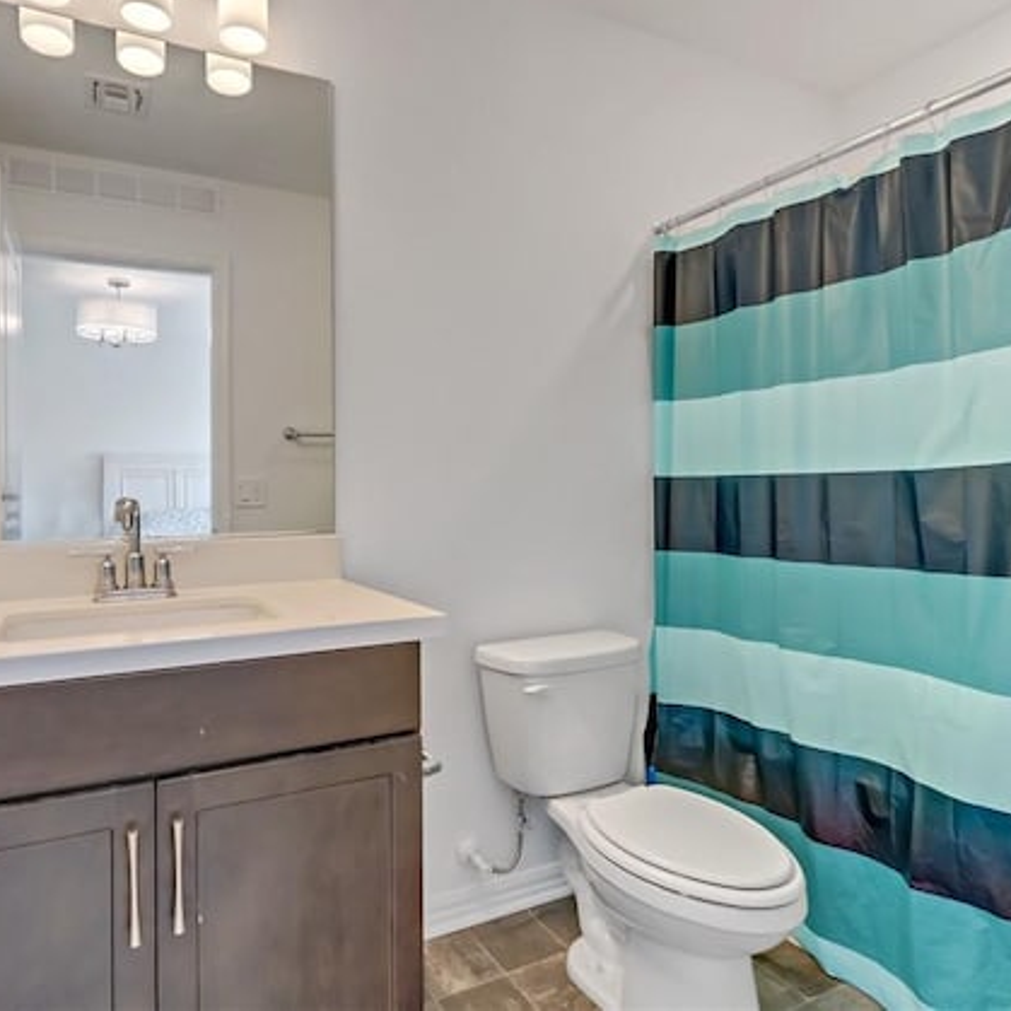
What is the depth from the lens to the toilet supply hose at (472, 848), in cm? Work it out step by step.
Edge pixels: (459, 855), (526, 799)
Actual size parallel to the image plane: about 22.3 cm
Size in pixels = sqrt((526 - 459)^2 + (855 - 799)^2) = 87 px
Focal length: about 730 px
Distance = focal length * actual size / size in pixels = 730 * 22.3 / 87 = 187.1 cm
